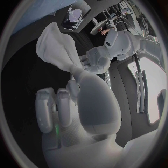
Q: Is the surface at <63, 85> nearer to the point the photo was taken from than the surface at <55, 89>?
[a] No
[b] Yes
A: a
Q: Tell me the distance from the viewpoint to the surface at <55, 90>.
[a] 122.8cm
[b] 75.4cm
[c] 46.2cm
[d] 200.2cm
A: c
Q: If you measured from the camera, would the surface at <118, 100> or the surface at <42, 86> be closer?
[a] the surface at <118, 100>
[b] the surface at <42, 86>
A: b
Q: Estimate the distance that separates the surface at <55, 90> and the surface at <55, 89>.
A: 1.3cm
